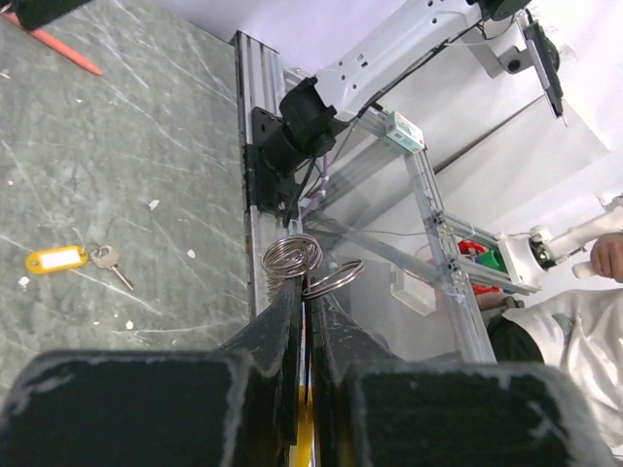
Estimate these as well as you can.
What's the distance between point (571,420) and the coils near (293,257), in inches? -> ~4.8 in
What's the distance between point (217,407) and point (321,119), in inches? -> ~18.9 in
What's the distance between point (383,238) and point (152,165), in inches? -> ~25.5 in
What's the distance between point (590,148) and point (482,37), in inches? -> ~43.6 in
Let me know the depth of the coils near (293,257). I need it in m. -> About 0.149 m from the camera.
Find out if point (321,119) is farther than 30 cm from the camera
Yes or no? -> Yes
